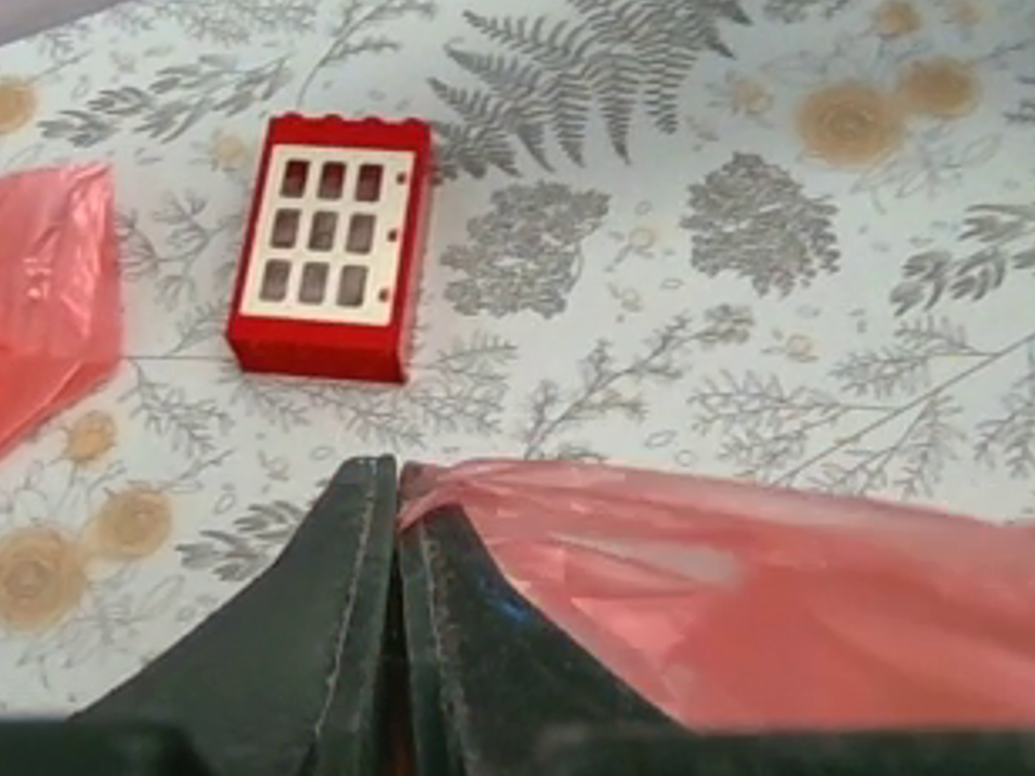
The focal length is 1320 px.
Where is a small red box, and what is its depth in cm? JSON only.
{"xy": [327, 267], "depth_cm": 48.2}
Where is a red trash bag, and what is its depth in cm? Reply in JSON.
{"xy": [754, 609], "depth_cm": 44.7}
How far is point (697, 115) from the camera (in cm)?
53.4
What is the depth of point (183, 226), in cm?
53.5
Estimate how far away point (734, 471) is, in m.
0.469
